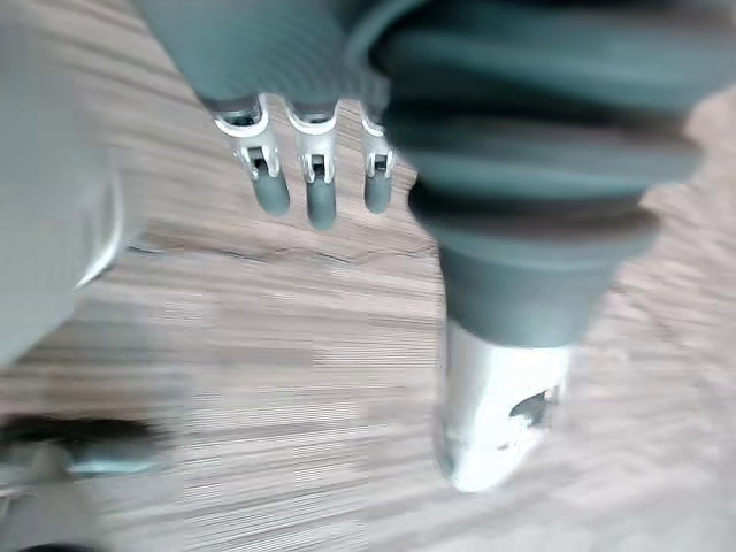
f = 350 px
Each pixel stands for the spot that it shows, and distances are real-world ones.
A straight line from pixel <343, 346> to pixel <363, 378> would be 7 cm long.
In this image, the depth of pixel <547, 367> is roughly 9 cm.
The camera is separated from pixel <265, 489> by 54 cm.
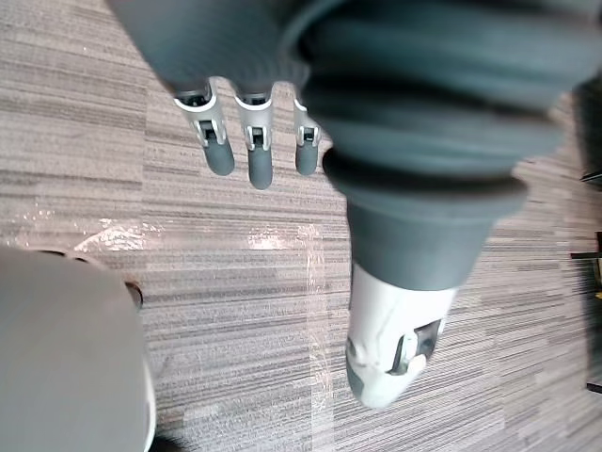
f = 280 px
A straight line from pixel <210, 260> to pixel <520, 247> would be 97 cm long.
In this image, the depth of pixel <244, 61> is roughly 10 cm.
The camera is separated from pixel <210, 260> by 56 cm.
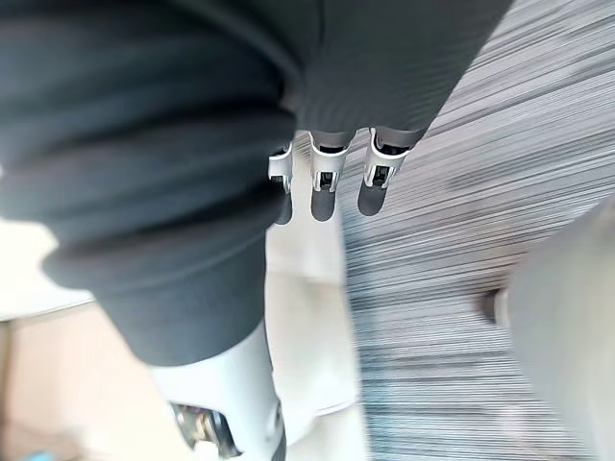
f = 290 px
A straight line from pixel <400, 143> to pixel <476, 73> would be 59 cm long.
In this image, the depth of pixel <464, 312> is roughly 51 cm.
The camera is separated from pixel <530, 233> by 47 cm.
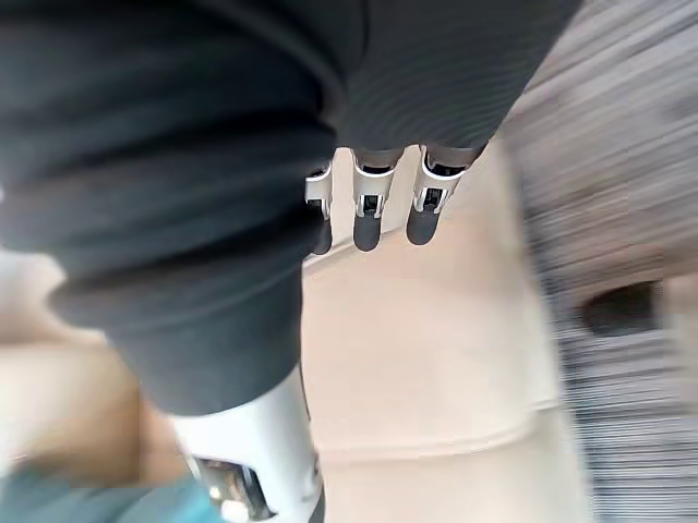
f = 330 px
A straight line from pixel <588, 34> to pixel <276, 444> would be 74 cm long.
In this image, the depth of pixel <276, 444> is roughly 8 cm.
The camera is separated from pixel <337, 57> by 5 cm.
